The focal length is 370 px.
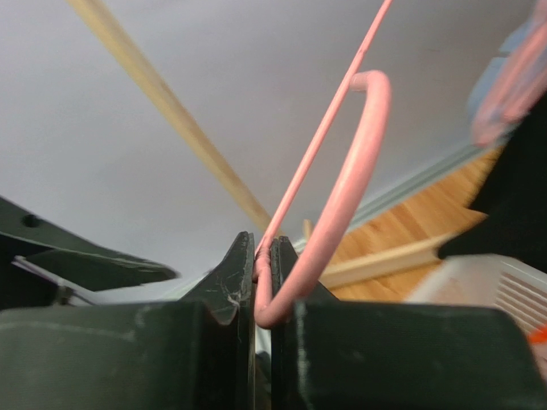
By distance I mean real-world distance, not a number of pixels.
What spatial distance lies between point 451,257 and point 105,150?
19.33 inches

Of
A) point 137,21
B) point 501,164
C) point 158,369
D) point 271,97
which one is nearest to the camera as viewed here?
point 158,369

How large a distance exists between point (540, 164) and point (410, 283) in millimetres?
296

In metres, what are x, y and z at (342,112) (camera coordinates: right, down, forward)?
(0.115, -0.155, 0.615)

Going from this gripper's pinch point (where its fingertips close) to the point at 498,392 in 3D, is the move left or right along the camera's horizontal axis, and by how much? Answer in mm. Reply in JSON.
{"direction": "right", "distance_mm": 21}

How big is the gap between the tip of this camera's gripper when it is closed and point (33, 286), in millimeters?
150

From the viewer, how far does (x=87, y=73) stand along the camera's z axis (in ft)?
1.53

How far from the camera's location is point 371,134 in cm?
7.3

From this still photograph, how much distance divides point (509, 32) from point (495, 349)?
0.75 meters

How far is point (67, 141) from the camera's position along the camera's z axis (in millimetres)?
511

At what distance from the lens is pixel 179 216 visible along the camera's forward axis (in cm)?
64.8

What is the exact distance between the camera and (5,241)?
18.4cm

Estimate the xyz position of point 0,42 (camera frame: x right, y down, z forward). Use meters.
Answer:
(-0.322, -0.191, 0.422)

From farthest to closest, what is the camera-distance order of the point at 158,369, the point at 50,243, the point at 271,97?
1. the point at 271,97
2. the point at 50,243
3. the point at 158,369

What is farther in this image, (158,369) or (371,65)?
(371,65)

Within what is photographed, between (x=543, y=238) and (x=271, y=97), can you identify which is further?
(x=271, y=97)

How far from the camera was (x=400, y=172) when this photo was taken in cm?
73.4

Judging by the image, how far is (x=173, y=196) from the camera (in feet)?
2.03

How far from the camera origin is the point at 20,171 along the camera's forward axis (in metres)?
0.52

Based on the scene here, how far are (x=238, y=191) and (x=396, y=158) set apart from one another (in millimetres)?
394

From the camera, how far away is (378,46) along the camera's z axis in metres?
0.56

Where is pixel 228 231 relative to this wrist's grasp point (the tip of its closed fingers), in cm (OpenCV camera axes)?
(-8.3, 3.4, 55.1)

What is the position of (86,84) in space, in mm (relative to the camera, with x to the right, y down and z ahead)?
(-246, -158, 475)

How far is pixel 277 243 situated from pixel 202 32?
421 mm

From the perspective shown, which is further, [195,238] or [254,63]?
[195,238]

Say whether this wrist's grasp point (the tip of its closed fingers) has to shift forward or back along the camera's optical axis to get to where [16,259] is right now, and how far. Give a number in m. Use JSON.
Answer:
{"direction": "forward", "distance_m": 0.048}

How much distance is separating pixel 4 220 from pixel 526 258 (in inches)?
18.29
